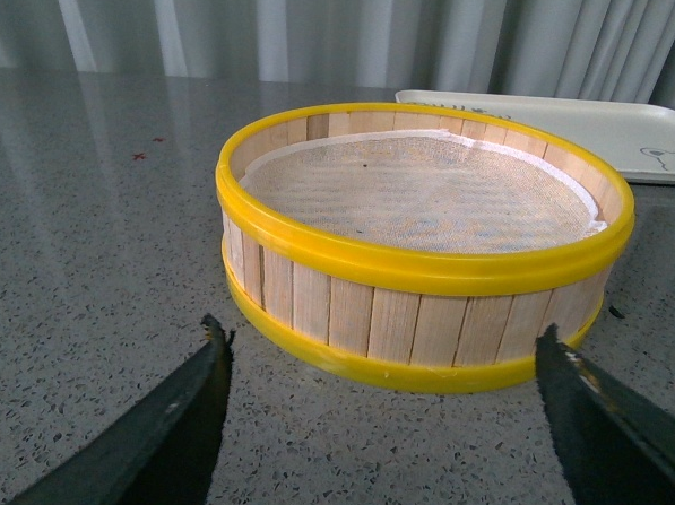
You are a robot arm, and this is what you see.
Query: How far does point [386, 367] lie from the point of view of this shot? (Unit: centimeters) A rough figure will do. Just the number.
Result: 19
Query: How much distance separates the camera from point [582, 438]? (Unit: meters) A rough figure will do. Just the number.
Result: 0.08
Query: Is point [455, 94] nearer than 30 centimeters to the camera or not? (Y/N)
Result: N
